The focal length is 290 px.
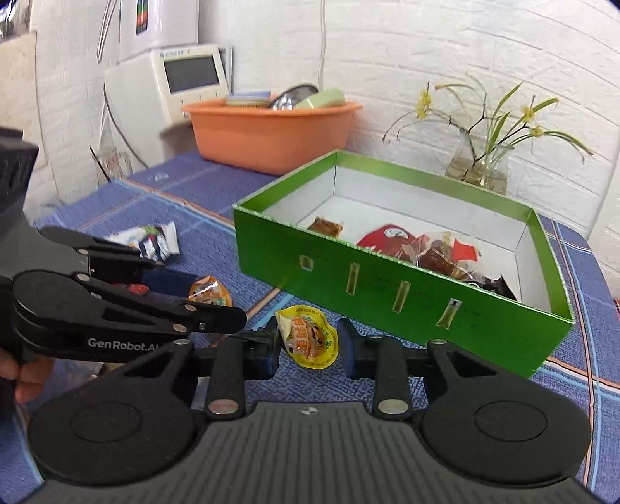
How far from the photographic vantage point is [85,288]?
0.354 feet

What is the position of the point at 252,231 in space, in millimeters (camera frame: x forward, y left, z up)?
(230, 47, 16)

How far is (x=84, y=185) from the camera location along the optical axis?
32.60 inches

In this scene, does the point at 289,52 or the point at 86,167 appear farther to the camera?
the point at 86,167

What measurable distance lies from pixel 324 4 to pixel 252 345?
69.1cm

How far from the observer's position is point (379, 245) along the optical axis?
29.0cm

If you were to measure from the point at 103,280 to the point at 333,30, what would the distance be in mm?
634

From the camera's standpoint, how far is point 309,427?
5.0 cm

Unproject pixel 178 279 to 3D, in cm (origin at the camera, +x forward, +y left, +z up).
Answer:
(19.3, 9.5, -2.0)

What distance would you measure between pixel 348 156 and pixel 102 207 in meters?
0.40

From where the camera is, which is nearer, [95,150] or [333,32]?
[333,32]

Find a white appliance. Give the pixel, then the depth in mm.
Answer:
(186,78), 588 mm

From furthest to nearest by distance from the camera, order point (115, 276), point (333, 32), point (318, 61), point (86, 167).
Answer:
point (86, 167) → point (318, 61) → point (333, 32) → point (115, 276)

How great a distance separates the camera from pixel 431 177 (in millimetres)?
330

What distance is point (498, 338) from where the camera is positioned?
164 mm

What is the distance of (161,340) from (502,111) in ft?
1.92

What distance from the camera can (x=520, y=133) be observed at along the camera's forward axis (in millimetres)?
337

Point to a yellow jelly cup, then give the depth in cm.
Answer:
(310,337), 12.8 cm

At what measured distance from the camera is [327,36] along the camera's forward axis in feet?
1.67
